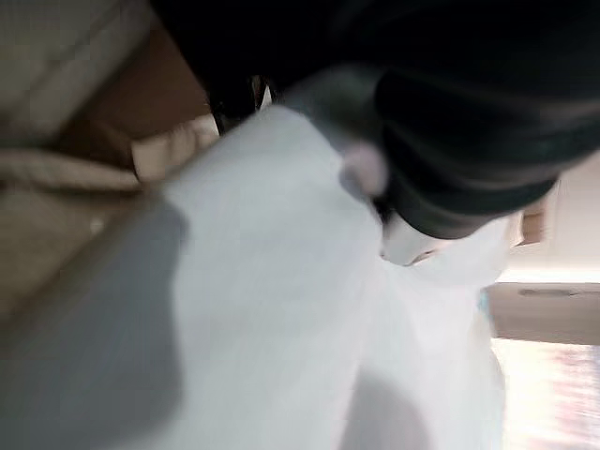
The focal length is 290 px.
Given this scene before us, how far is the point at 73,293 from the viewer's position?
0.054 m

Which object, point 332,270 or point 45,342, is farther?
point 332,270

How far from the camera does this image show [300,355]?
0.063 m

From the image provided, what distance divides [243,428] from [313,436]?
0.060 ft

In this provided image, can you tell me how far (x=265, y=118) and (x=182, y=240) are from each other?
40 mm

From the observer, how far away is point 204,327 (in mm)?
56

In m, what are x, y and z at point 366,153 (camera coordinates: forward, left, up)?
(0.078, -0.016, 0.024)

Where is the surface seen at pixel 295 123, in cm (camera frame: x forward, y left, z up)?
(7.7, 0.3, 3.1)

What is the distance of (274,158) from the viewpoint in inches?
2.80

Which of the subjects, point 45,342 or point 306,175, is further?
point 306,175

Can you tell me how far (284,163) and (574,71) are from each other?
5.4 centimetres

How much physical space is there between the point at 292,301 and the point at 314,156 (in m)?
0.037

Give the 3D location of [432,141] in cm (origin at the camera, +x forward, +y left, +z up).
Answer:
(6.5, -2.8, 2.2)

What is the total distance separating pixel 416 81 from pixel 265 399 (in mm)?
72

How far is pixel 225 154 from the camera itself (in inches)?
2.75

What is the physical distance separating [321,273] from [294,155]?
1.18 inches

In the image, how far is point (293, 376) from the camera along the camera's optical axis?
61 mm

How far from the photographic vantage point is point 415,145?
0.224 ft

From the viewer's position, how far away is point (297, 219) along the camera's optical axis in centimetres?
7.0

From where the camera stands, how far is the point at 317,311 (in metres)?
0.068
